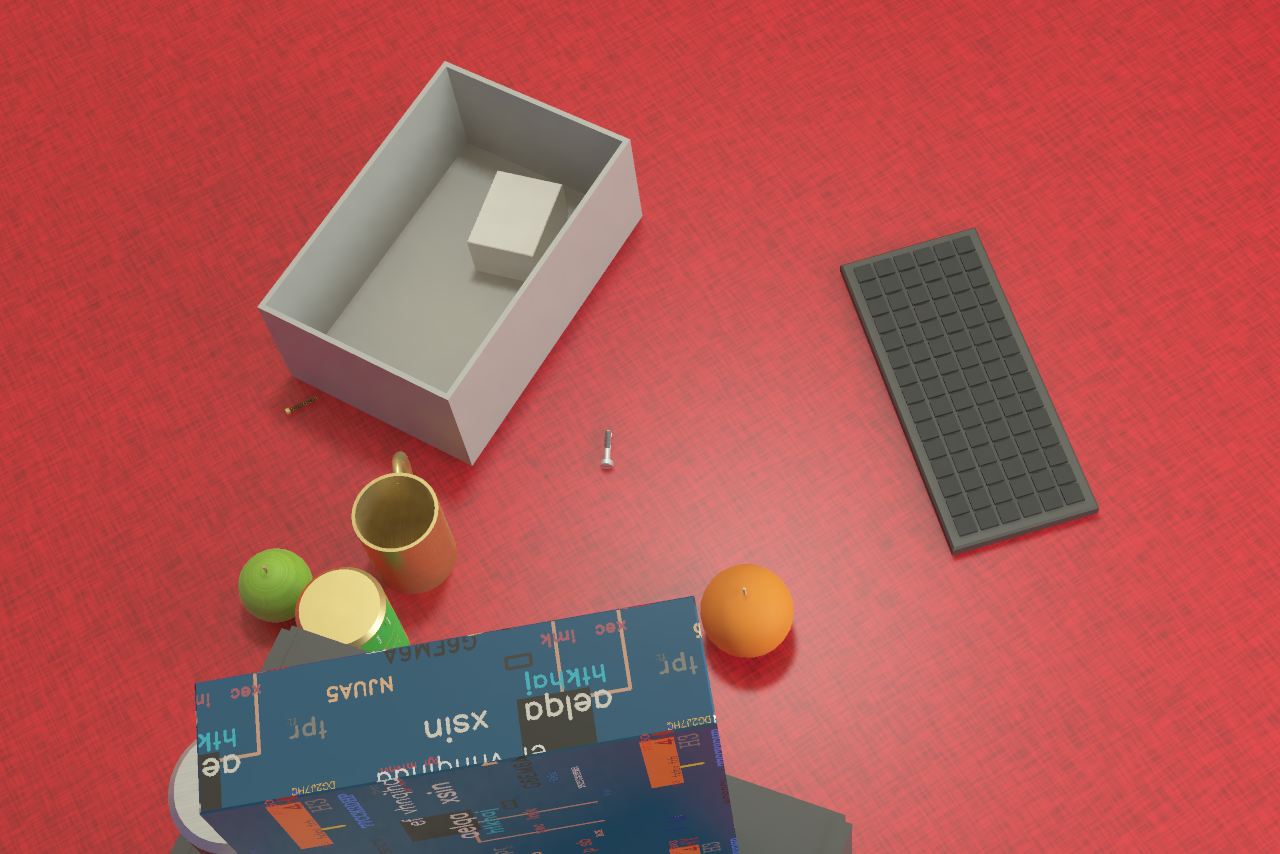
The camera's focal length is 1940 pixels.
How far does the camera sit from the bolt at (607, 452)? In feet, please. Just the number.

5.6

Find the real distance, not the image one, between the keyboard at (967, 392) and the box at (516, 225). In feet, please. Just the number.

1.4

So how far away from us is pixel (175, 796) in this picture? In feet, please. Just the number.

3.0

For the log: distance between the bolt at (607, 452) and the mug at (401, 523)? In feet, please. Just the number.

0.6

